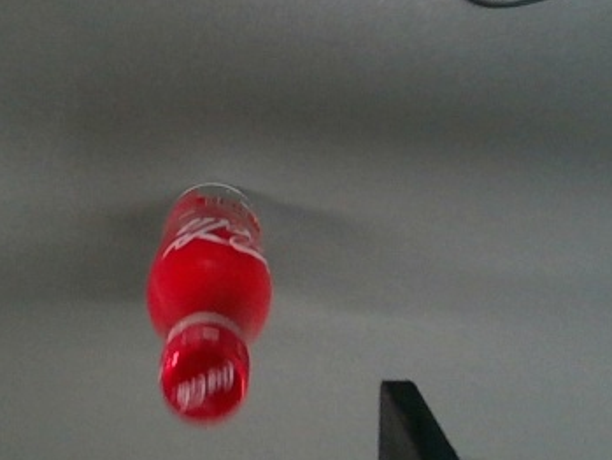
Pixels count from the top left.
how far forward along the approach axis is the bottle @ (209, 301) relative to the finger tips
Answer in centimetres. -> 9.0 centimetres
